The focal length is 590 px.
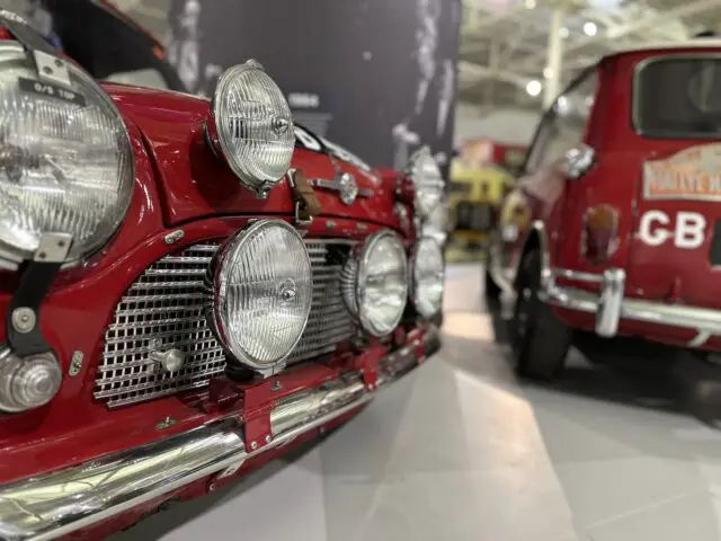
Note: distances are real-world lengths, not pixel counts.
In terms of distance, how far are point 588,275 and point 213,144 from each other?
1637 mm

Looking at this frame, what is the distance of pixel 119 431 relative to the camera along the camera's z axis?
1052 mm

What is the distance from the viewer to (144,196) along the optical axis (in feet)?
3.57

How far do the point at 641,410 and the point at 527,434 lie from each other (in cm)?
62

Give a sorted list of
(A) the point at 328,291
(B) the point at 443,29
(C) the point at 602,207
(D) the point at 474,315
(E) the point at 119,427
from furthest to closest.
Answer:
1. (D) the point at 474,315
2. (B) the point at 443,29
3. (C) the point at 602,207
4. (A) the point at 328,291
5. (E) the point at 119,427

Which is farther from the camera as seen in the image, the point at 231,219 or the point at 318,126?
the point at 318,126

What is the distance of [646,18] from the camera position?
9.78 meters

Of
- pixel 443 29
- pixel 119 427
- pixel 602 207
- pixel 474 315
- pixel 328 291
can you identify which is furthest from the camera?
pixel 474 315

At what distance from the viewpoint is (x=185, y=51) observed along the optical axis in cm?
394

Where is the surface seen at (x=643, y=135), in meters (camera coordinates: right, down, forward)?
(1.11, -0.53, 2.32)

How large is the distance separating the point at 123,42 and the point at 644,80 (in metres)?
2.07

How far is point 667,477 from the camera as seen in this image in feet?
6.14

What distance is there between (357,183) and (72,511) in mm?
1144

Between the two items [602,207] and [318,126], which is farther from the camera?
[318,126]

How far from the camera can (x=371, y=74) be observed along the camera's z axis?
141 inches

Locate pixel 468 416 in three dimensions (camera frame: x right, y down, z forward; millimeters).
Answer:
(420, 570, 2309)

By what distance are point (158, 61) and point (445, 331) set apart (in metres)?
2.25

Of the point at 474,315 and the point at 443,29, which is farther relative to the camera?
the point at 474,315

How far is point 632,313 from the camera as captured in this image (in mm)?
2168

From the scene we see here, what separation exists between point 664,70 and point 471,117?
16.0 meters

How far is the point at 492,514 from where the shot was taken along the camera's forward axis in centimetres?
160

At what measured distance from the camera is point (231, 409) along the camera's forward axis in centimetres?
121

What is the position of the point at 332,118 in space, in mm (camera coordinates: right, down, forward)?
(-170, -933, 3637)
